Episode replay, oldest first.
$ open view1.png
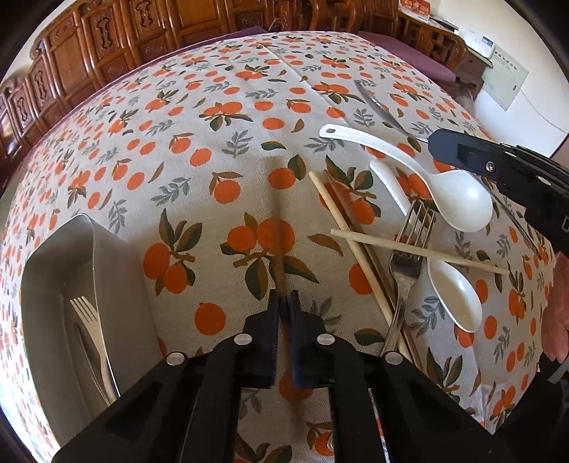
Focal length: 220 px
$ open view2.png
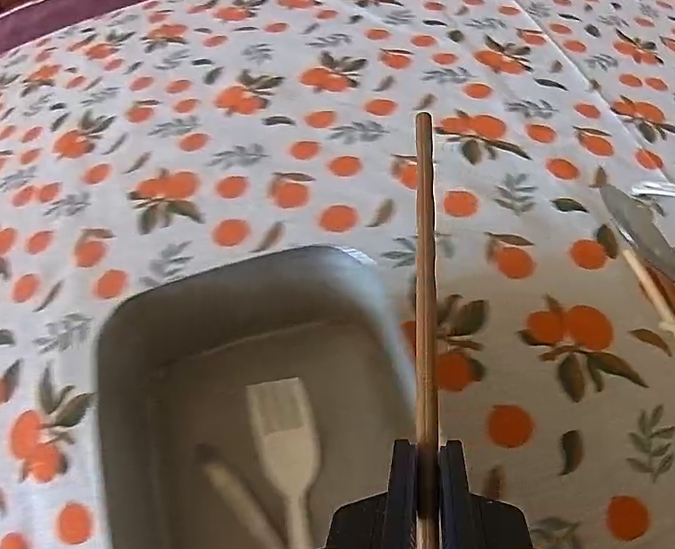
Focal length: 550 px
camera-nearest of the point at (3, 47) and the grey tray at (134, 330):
the grey tray at (134, 330)
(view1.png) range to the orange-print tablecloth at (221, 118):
19.6cm
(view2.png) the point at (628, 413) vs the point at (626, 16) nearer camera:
the point at (628, 413)
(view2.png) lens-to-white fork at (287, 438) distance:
22.2cm
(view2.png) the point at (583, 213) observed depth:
29.9cm
